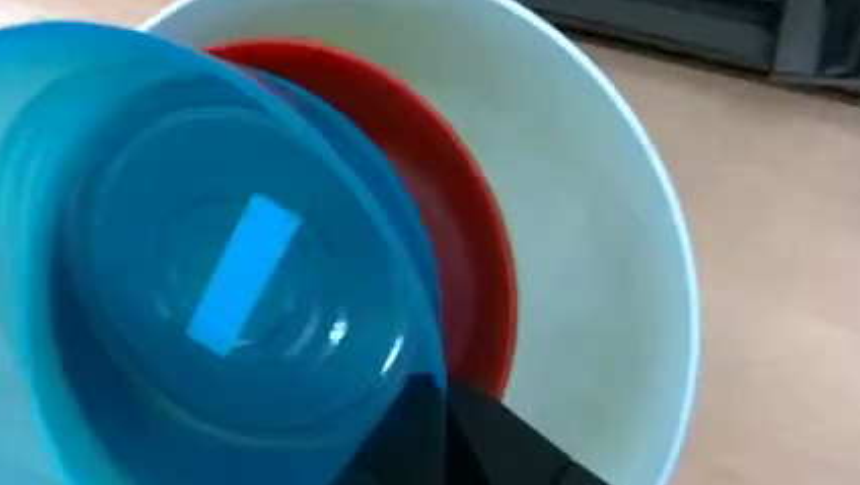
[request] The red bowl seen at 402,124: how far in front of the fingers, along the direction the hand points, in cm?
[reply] approx. 5.4 centimeters
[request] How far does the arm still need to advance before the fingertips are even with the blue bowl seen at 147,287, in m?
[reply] approx. 0.046 meters
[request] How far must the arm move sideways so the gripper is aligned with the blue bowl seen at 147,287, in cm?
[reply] left: 6.5 centimeters
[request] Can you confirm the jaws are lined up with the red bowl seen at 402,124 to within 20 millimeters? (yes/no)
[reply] no
